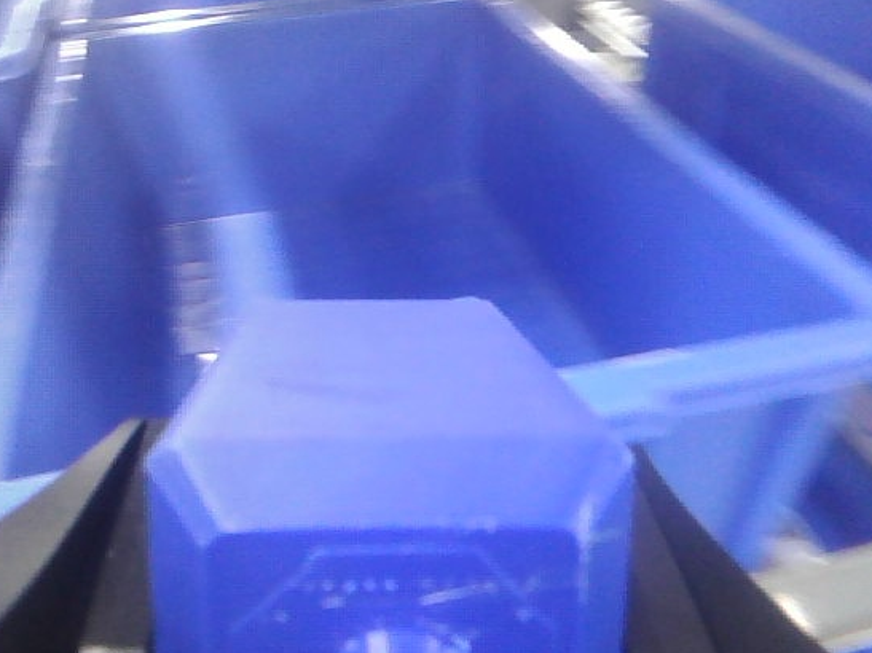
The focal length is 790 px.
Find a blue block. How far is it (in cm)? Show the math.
Pixel: (391, 504)
Opposite edges: (150, 517), (628, 517)
Size in pixels = 628 - 150 = 478 px
Actual size ~ 4.3 cm
Depth = focal length * actual size / size in pixels = 790 * 4.3 / 478 = 7.1 cm
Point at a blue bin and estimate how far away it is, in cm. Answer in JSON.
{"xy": [420, 147], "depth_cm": 71.3}
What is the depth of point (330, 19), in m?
0.653
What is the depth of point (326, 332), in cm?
10.2
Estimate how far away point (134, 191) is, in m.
0.647
